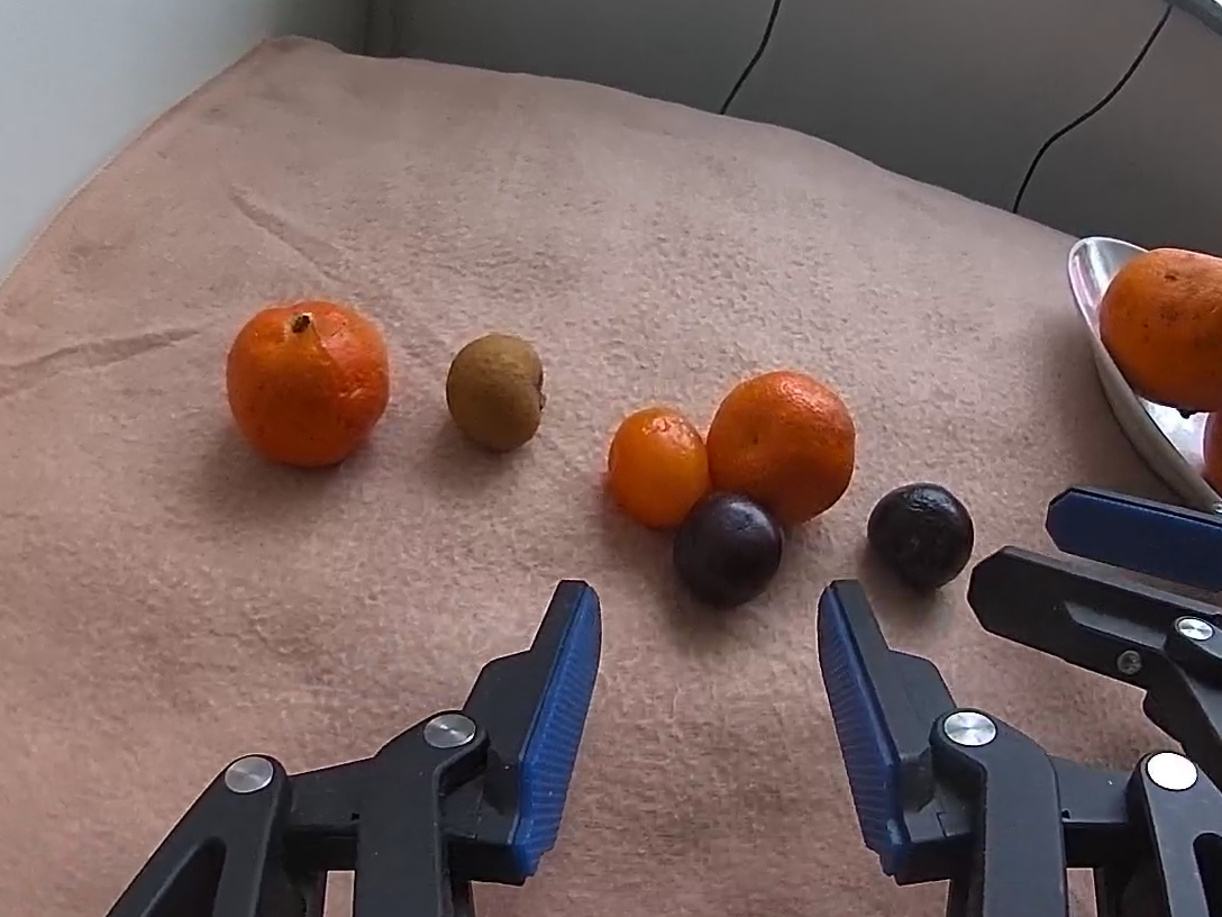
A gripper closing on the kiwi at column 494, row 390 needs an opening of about 0.9 inches.
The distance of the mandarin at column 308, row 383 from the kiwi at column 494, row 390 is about 1.7 inches.
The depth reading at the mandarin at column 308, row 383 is 5.1 inches.
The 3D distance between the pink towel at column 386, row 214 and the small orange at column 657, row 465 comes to 5.3 inches.
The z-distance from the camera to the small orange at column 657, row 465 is 6.1 inches.
